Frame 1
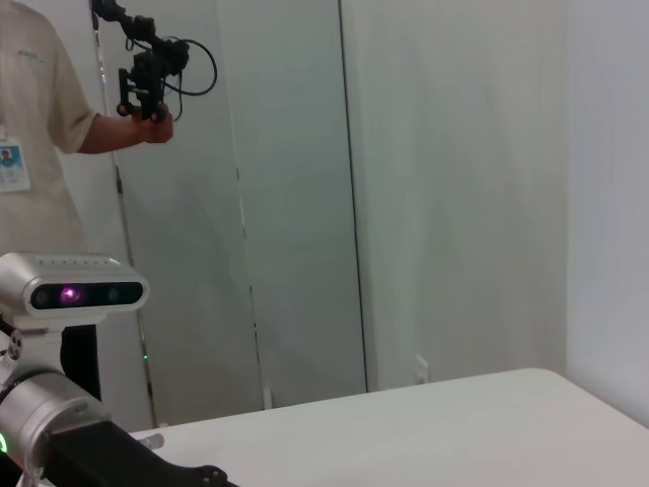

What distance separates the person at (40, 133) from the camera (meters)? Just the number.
1.11
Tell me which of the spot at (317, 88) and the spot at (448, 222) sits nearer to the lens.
spot at (448, 222)
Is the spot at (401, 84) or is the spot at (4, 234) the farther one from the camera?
spot at (401, 84)
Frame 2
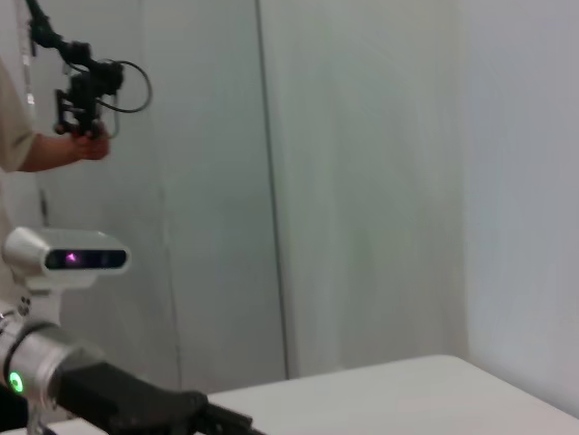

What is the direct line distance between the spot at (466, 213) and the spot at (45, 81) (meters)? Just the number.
1.41
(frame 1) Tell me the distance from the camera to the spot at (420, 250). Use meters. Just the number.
1.46
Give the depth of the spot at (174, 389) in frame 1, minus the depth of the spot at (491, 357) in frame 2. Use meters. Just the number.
1.14
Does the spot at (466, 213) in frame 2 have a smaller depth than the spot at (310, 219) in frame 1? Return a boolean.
True
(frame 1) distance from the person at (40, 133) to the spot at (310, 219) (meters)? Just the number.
0.93
